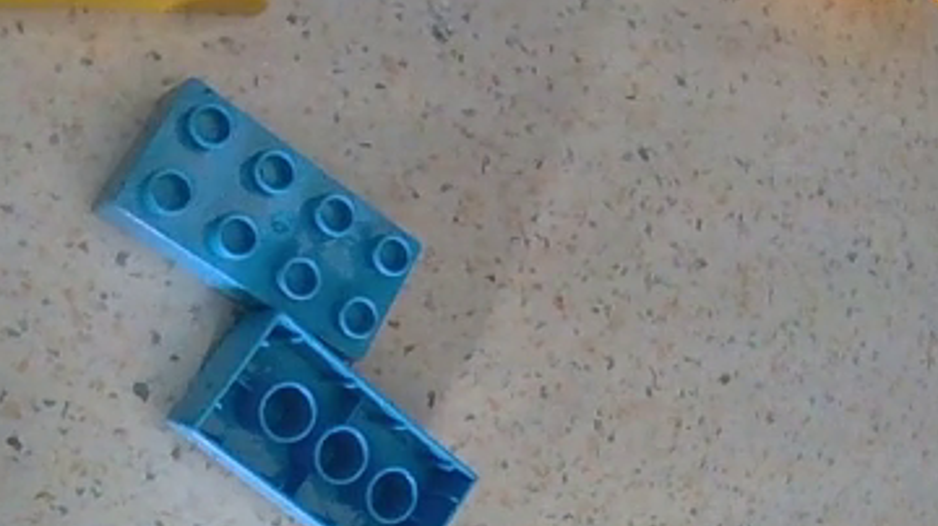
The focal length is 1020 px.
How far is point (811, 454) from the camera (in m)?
0.335
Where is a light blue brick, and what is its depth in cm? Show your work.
Position in the image: (214, 188)
Edge pixels: (139, 140), (389, 304)
Apparent size = sqrt((389 - 139)^2 + (304 - 140)^2) = 299 px
Actual size: about 6.4 cm
Depth = focal length * actual size / apparent size = 1020 * 6.4 / 299 = 21.8 cm
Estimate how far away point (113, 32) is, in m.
0.214
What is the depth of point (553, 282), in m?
0.277
